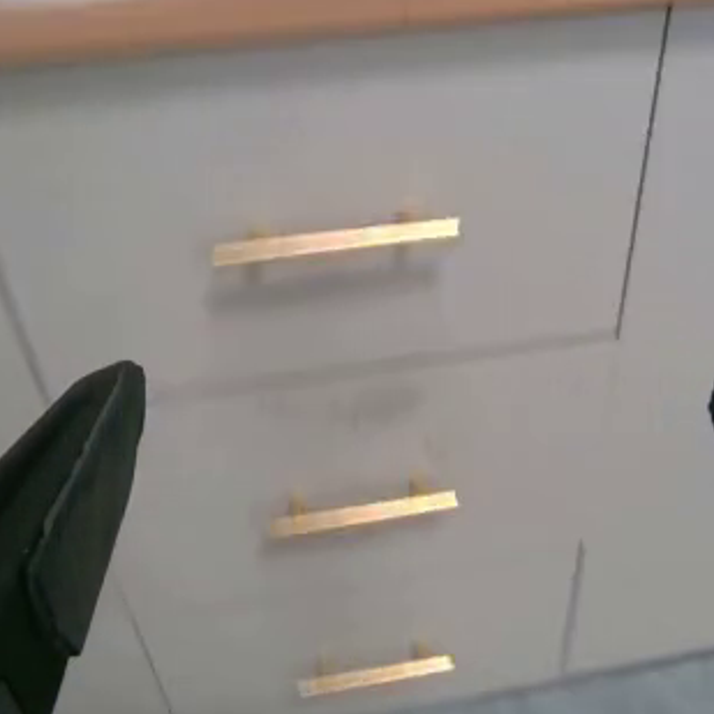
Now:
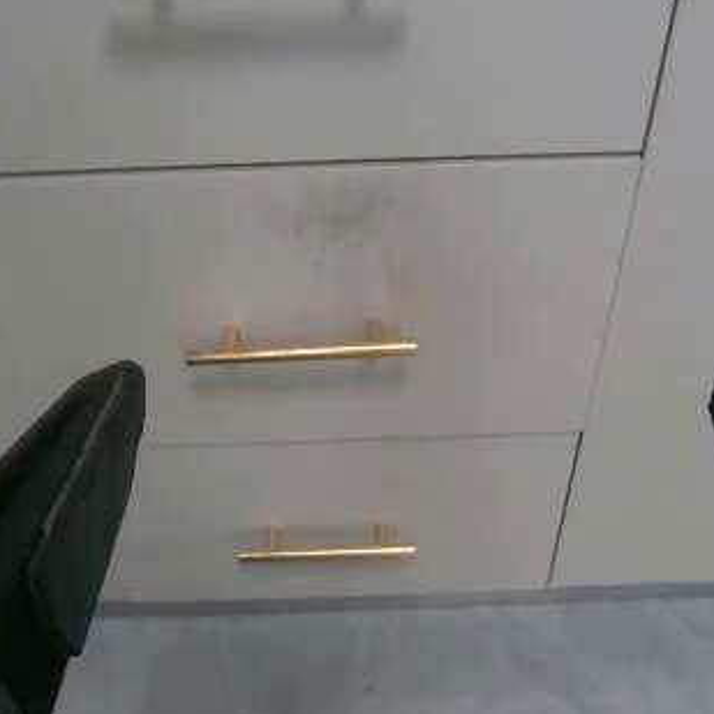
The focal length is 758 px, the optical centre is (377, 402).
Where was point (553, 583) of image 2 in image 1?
[566, 669]
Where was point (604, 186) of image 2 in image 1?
[591, 358]
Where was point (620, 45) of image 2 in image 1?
[598, 263]
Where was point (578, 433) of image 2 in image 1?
[580, 544]
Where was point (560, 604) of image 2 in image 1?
[572, 688]
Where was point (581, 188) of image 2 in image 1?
[574, 362]
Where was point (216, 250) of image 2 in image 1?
[289, 440]
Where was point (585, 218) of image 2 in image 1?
[578, 382]
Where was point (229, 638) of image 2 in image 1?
out of view
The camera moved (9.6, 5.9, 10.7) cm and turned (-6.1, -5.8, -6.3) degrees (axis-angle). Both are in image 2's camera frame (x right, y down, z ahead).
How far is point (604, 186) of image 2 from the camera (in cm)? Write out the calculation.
Same point in image 1: (591, 358)
Lens distortion: small
With the camera's turn undone = (591, 358) rotated by (6.1, 5.8, 6.3) degrees = (688, 303)
Shift in y = 303 − 186 = 117 px
Pixels from centre = 303 − 402 = -99 px
Depth = (focal length × move down − pixels from centre × move ahead) ÷ shift = (758 × 5.9 − (-99) × 10.7) ÷ 117 = (4472.2 − (-1059.3)) ÷ 117 = 5531.5 ÷ 117 = 47.3 cm
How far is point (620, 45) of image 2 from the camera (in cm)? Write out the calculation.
Same point in image 1: (598, 263)
Lens distortion: small
With the camera's turn undone = (598, 263) rotated by (6.1, 5.8, 6.3) degrees = (710, 202)
Shift in y = 202 − 45 = 157 px
Pixels from centre = 202 − 402 = -200 px
Depth = (focal length × move down − pixels from centre × move ahead) ÷ shift = (758 × 5.9 − (-200) × 10.7) ÷ 157 = (4472.2 − (-2140)) ÷ 157 = 6612.2 ÷ 157 = 42.1 cm
